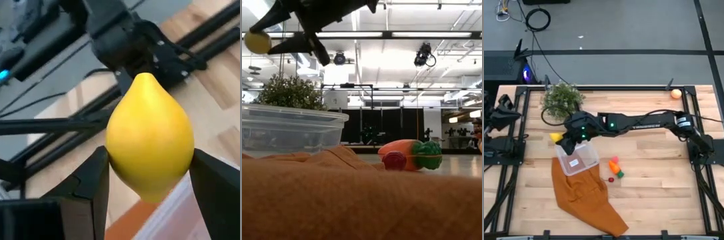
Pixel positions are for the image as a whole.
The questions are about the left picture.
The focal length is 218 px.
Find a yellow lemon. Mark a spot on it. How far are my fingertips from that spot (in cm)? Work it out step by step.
Where the fingertips would meet: at (149, 158), depth: about 10.9 cm
Yellow lemon: at (149, 137), depth: about 9.0 cm
Forward = object depth - fingertip depth = 9.0 - 10.9 = -1.9 cm
Right of the fingertips: about -0.2 cm
Down from the fingertips: about -1.2 cm
Straight-line distance = sqrt(forward^2 + right^2 + down^2) = sqrt((-1.9)^2 + (-0.2)^2 + (-1.2)^2) = 2.3 cm
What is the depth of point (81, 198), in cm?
6.1
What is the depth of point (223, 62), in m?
0.362
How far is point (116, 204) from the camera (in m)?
0.338
